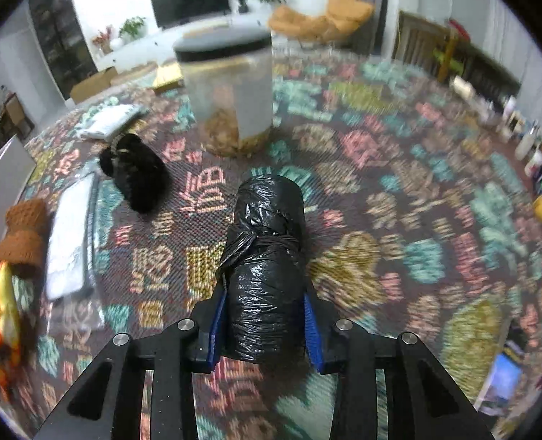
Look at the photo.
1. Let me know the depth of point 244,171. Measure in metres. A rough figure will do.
0.21
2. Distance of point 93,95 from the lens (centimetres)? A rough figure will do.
177
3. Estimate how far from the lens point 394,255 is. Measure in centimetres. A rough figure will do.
17
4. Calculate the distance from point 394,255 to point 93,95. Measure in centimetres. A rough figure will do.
322
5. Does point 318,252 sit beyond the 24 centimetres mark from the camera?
No.
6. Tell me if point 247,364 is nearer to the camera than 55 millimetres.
No.
